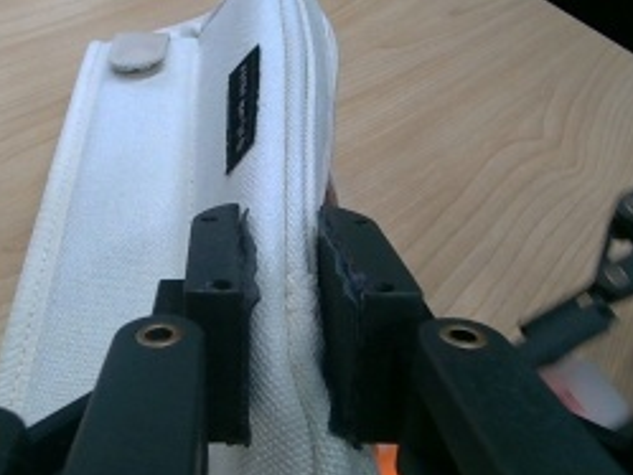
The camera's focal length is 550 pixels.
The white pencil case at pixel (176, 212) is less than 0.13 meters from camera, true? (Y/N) N.
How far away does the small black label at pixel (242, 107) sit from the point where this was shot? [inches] 6.2 inches.
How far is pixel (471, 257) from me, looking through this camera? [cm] 26.9 centimeters.
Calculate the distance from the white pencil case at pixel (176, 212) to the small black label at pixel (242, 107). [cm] 5.2 centimeters.
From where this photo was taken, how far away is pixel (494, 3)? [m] 0.456 meters.
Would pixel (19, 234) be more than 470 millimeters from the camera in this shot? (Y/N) N.
